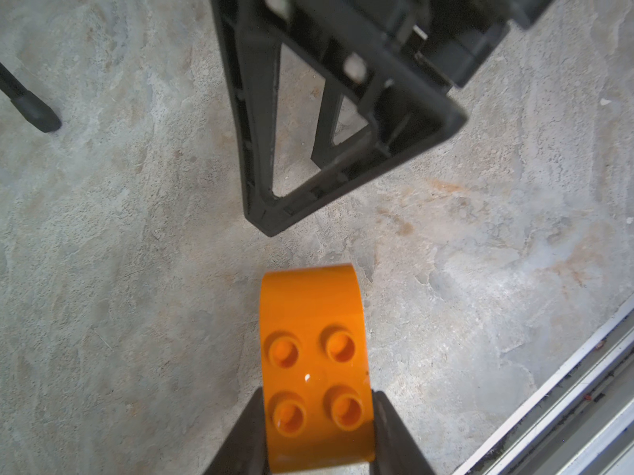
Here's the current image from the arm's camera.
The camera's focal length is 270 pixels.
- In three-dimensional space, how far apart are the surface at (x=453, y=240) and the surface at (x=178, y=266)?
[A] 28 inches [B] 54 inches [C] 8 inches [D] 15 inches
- [C]
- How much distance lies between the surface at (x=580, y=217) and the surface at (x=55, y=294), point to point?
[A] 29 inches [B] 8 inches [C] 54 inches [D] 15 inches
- [D]
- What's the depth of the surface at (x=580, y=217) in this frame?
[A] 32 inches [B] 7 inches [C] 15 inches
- [B]
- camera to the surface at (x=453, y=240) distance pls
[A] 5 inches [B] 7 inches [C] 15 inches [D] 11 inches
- [B]
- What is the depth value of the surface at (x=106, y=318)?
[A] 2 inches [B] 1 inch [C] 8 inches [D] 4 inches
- [C]
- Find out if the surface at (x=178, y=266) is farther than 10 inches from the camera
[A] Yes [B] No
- [B]
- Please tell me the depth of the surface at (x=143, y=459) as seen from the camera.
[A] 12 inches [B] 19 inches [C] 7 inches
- [C]
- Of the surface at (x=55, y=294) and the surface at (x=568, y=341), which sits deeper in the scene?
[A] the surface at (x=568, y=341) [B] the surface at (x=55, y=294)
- [B]
